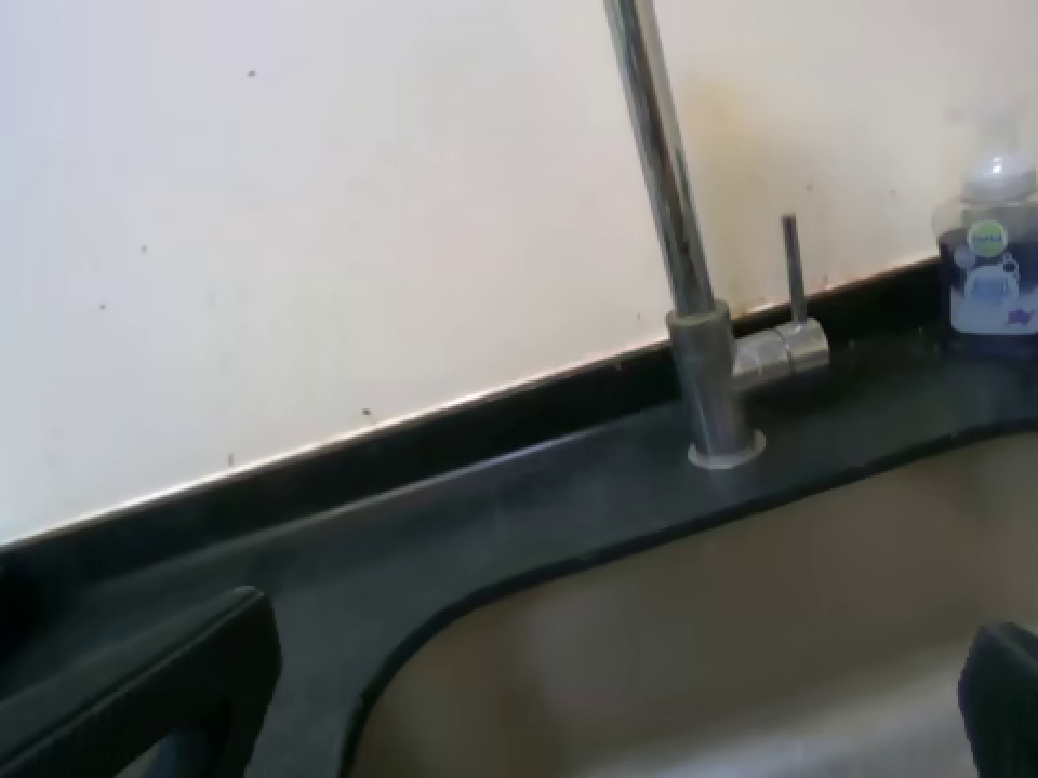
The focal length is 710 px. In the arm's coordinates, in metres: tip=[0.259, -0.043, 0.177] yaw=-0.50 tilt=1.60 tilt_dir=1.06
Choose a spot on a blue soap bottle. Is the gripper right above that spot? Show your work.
Blue soap bottle: at (1004, 258)
Spot straight below the gripper: below the image
Gap right in the image: about 0.211 m
Gap up in the image: about 0.363 m
Image right, in the arm's axes = (cos(yaw), sin(yaw)) = (cos(-0.50), sin(-0.50)) = (0.878, -0.479)
Image up, in the arm's axes = (-sin(yaw), cos(yaw)) = (0.479, 0.878)
Move = gap right * image right + gap up * image up = 0.211 * (0.878, -0.479) + 0.363 * (0.479, 0.878) = (0.359, 0.218) m
Target = tip + move = (0.259, -0.043) + (0.359, 0.218) = (0.618, 0.175) m
Length of the move = sqrt(0.359^2 + 0.218^2) = 0.420 m
Lined up (within 0.02 m)? 0.420 >= 0.02, so no
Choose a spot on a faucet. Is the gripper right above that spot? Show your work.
Faucet: at (667, 238)
Spot straight below the gripper: below the image
Gap right in the image: about 0.012 m
Gap up in the image: about 0.303 m
Image right, in the arm's axes = (cos(yaw), sin(yaw)) = (cos(-0.50), sin(-0.50)) = (0.878, -0.479)
Image up, in the arm's axes = (-sin(yaw), cos(yaw)) = (0.479, 0.878)
Move = gap right * image right + gap up * image up = 0.012 * (0.878, -0.479) + 0.303 * (0.479, 0.878) = (0.156, 0.260) m
Target = tip + move = (0.259, -0.043) + (0.156, 0.260) = (0.415, 0.217) m
Length of the move = sqrt(0.156^2 + 0.260^2) = 0.303 m
Lined up (within 0.02 m)? 0.303 >= 0.02, so no
